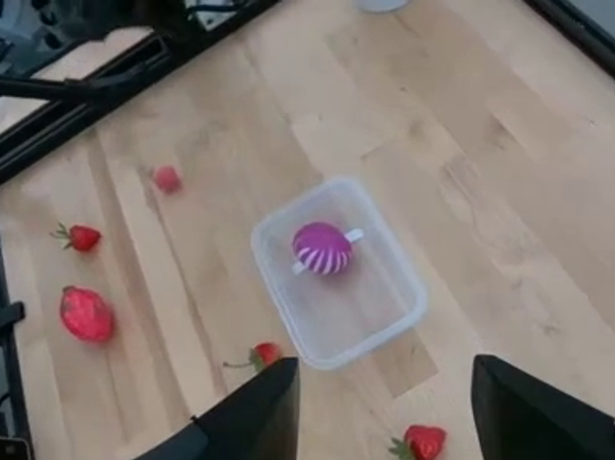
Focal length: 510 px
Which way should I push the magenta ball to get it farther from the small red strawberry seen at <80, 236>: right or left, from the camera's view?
Right
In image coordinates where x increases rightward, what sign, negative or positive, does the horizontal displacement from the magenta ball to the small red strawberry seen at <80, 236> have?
Negative
